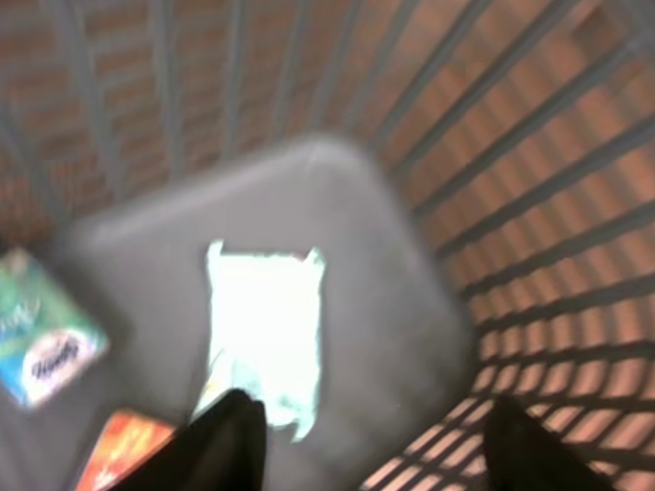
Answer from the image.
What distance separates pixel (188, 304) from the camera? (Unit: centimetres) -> roughly 33.4 centimetres
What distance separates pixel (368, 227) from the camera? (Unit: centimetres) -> roughly 38.3 centimetres
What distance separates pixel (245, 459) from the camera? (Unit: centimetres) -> roughly 9.0 centimetres
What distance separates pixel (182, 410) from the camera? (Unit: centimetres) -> roughly 31.4 centimetres
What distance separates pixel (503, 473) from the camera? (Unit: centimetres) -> roughly 8.1 centimetres
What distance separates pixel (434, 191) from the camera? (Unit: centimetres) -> roughly 34.9 centimetres
